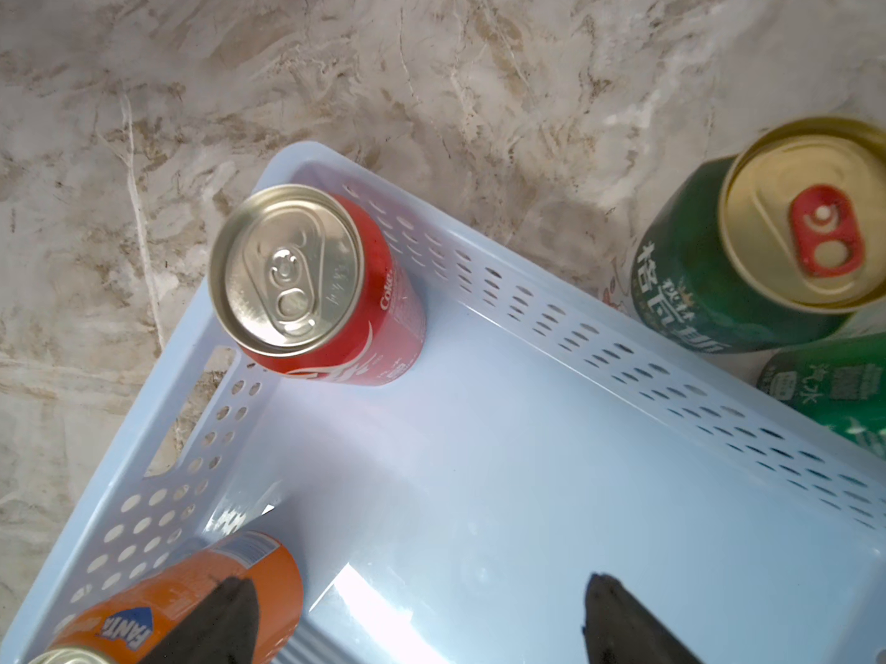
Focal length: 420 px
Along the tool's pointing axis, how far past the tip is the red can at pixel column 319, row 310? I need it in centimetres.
6.6

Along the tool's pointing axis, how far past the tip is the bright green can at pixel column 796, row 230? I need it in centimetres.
6.0

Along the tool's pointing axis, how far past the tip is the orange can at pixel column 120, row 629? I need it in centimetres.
2.7

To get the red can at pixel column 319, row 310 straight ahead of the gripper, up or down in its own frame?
up

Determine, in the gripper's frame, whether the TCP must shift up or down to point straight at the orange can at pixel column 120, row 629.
down

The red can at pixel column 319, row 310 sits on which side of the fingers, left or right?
left

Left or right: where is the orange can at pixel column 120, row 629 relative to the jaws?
left

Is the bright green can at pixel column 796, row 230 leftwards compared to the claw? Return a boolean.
False

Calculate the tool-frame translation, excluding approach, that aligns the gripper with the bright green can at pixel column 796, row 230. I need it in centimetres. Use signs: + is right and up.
[10.6, 6.5]

